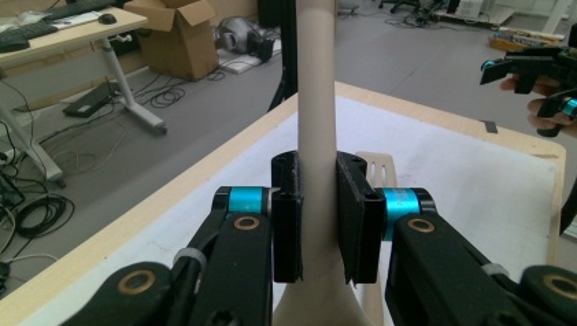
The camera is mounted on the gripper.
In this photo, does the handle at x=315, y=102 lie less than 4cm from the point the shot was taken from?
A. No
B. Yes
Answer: A.
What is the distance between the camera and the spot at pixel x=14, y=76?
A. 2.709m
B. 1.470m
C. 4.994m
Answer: B.
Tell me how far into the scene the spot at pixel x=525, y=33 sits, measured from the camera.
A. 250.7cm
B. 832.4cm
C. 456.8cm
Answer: A.
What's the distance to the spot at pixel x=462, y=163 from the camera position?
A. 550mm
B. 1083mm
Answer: A.
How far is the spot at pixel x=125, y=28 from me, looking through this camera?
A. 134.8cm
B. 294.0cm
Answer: A.
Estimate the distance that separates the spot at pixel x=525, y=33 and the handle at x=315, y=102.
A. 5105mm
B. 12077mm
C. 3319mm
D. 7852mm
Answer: C.
